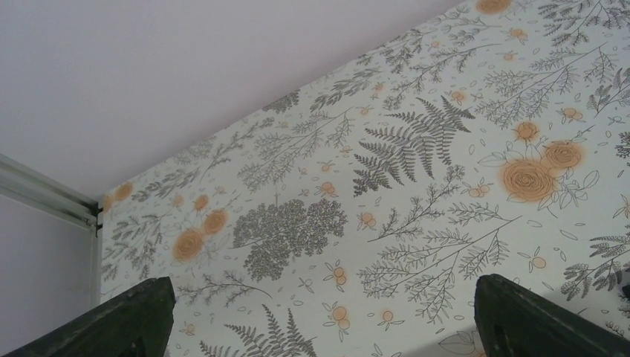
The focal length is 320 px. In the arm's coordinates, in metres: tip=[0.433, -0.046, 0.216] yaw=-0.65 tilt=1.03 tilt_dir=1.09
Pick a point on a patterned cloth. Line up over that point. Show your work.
Patterned cloth: at (429, 172)
Going straight down, the gripper lands at: (394, 350)
Gap right in the image ≈ 0.058 m
Gap up in the image ≈ 0.161 m
Image right, in the arm's axes = (cos(yaw), sin(yaw)) = (cos(-0.65), sin(-0.65)) = (0.796, -0.605)
Image up, in the arm's axes = (-sin(yaw), cos(yaw)) = (0.605, 0.796)
Move = gap right × image right + gap up × image up = 0.058 × (0.796, -0.605) + 0.161 × (0.605, 0.796) = (0.144, 0.093) m
Target = tip + move = (0.433, -0.046) + (0.144, 0.093) = (0.577, 0.047) m
Distance to move = √(0.144² + 0.093²) = 0.171 m
Lined up to begin with (within 0.02 m)? 0.171 ≥ 0.02, so no
